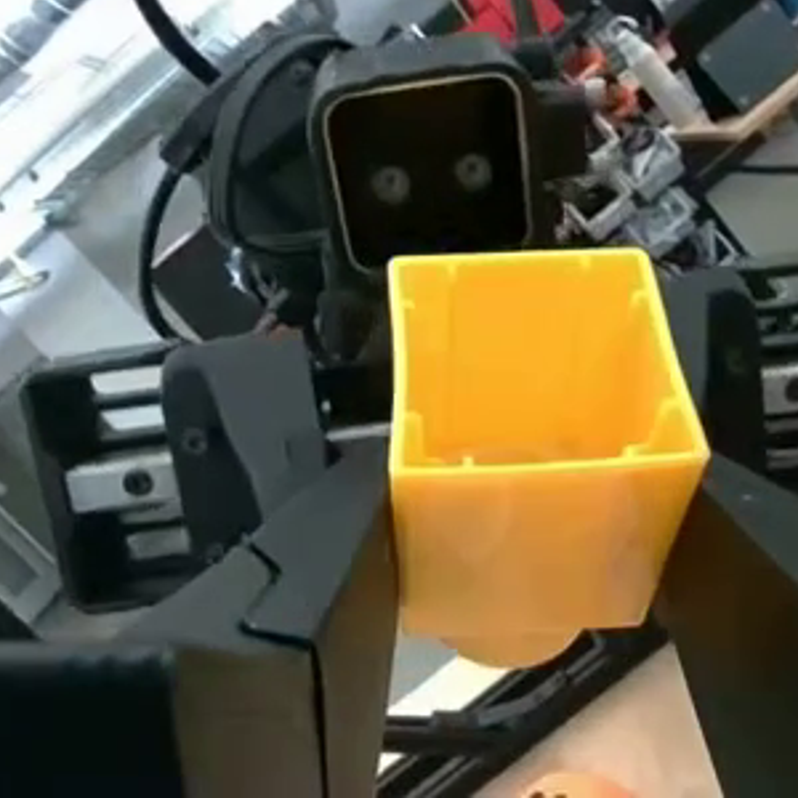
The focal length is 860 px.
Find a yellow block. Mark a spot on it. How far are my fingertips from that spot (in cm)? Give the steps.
Where the fingertips would meet: at (523, 471), depth ~ 10.9 cm
Yellow block: at (546, 437), depth ~ 11.2 cm
Forward = object depth - fingertip depth = 11.2 - 10.9 = 0.3 cm
Right of the fingertips ~ 0.3 cm
Down from the fingertips ~ -0.4 cm
Straight-line distance = sqrt(forward**2 + right**2 + down**2) = sqrt(0.3**2 + 0.3**2 + (-0.4)**2) = 0.6 cm
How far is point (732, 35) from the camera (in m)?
2.123
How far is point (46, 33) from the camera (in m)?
4.023
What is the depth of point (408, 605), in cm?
9.9
